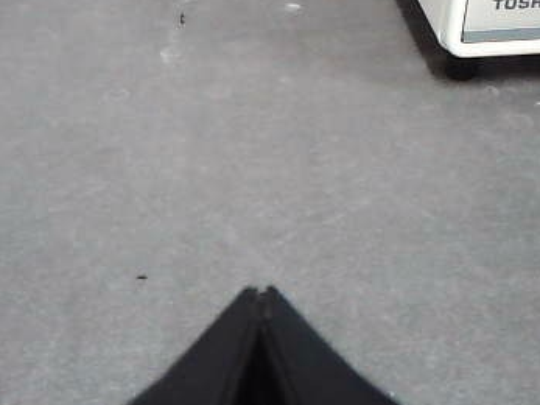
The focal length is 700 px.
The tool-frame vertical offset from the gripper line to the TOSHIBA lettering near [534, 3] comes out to 2.3 cm up.
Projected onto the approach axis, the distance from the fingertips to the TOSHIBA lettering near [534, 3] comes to 25.6 cm.
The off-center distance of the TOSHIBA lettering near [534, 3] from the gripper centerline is 13.7 cm right.
